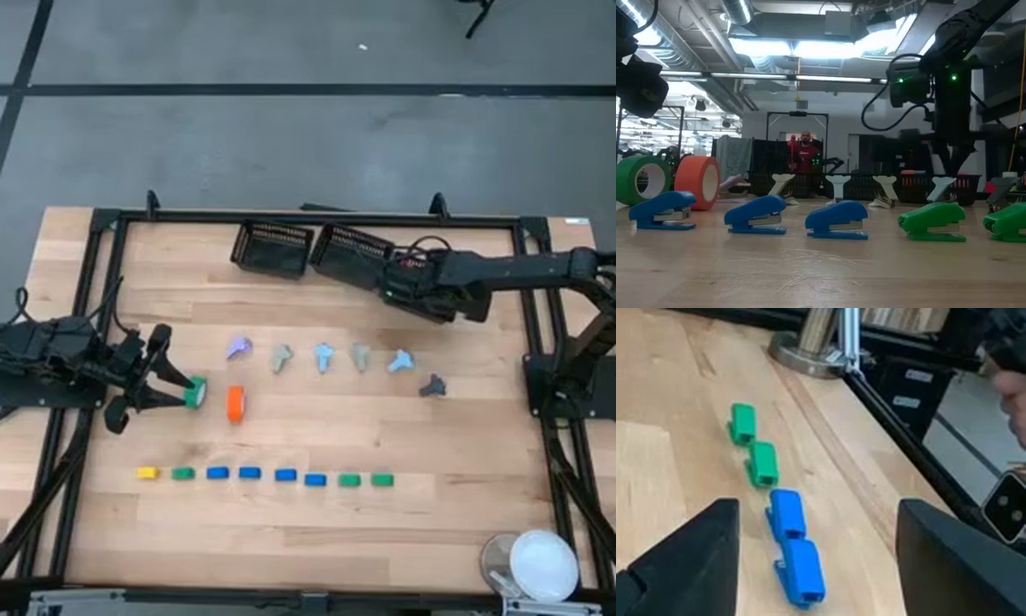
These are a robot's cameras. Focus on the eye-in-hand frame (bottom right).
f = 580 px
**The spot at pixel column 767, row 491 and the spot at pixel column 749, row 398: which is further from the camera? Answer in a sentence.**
Ranking the spot at pixel column 767, row 491 and the spot at pixel column 749, row 398 by depth, the farther comes out as the spot at pixel column 749, row 398.

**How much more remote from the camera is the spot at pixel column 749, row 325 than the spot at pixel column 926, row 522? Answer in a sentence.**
The range offset of the spot at pixel column 749, row 325 beyond the spot at pixel column 926, row 522 is 69.2 centimetres.

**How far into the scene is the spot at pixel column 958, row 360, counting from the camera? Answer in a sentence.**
The estimated depth of the spot at pixel column 958, row 360 from the camera is 97.1 centimetres.

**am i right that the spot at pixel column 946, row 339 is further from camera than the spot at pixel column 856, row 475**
yes

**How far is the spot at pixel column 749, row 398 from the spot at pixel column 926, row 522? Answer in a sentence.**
In the real scene, the spot at pixel column 749, row 398 and the spot at pixel column 926, row 522 are separated by 49.8 centimetres, point to point.

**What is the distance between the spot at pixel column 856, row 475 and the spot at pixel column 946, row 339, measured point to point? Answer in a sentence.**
The distance of the spot at pixel column 856, row 475 from the spot at pixel column 946, row 339 is about 52.6 centimetres.

